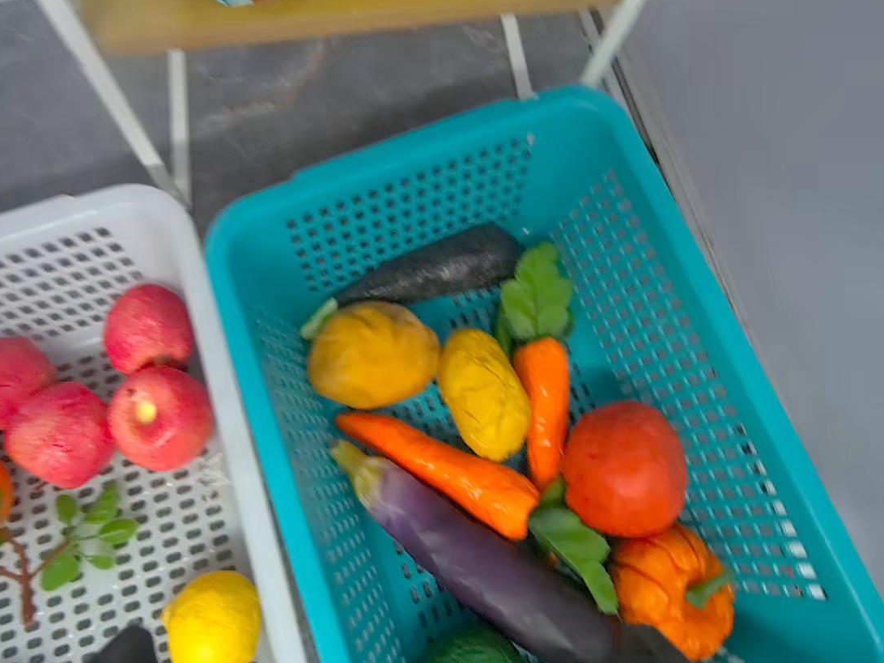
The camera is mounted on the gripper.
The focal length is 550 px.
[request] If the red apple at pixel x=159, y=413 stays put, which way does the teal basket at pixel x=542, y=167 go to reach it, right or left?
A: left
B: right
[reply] A: left
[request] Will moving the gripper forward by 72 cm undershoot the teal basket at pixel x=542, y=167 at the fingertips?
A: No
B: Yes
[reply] A: No
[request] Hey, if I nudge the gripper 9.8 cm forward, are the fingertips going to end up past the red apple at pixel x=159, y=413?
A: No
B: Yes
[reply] A: No
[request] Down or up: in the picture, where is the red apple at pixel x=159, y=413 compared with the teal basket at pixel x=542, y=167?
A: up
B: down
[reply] B: down
